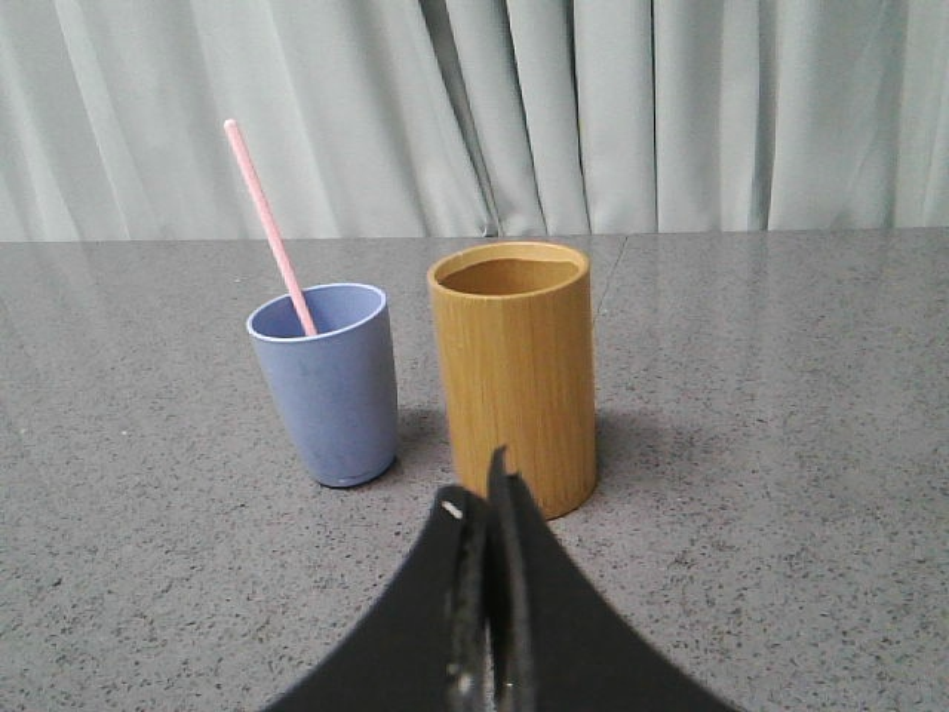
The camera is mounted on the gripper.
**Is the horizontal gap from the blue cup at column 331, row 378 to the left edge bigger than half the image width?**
no

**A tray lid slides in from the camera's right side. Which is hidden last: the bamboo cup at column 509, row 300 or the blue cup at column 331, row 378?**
the blue cup

